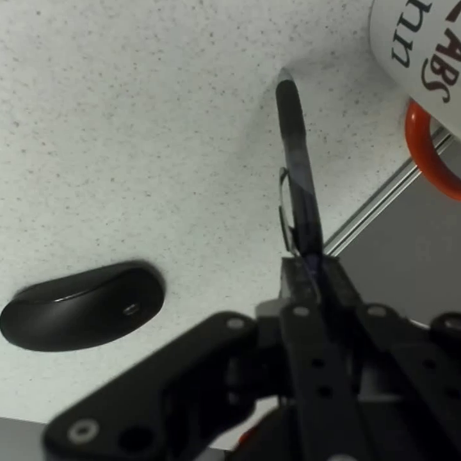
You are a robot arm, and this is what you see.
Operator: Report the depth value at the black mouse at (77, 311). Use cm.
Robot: 32.2
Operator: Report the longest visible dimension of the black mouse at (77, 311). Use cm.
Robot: 11.5
